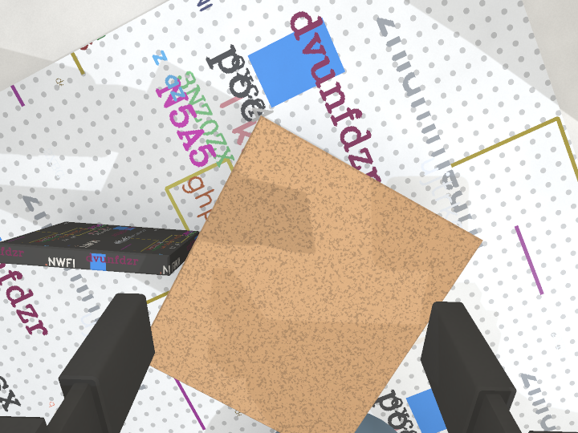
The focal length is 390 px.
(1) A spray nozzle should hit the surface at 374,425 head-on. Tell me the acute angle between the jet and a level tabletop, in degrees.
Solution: 0
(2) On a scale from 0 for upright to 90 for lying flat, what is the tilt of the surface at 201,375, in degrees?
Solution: 90
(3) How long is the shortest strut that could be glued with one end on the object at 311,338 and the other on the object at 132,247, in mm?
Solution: 6
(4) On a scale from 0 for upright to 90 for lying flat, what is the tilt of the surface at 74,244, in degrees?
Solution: 1
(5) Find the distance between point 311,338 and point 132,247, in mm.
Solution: 99
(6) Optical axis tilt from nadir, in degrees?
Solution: 10
